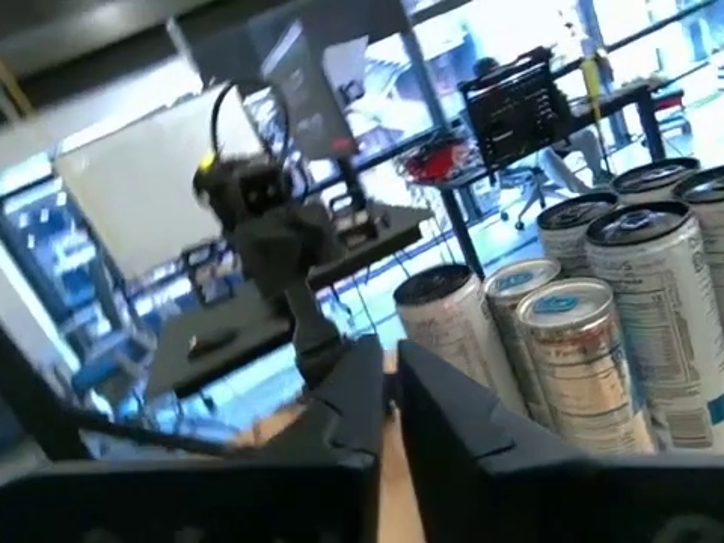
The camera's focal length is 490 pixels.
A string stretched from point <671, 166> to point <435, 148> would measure 2.5 metres.
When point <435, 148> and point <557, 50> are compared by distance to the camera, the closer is point <557, 50>.
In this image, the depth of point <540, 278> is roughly 0.3 metres.
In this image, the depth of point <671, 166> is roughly 0.3 metres.
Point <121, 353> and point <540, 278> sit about 2.9 metres from each other.
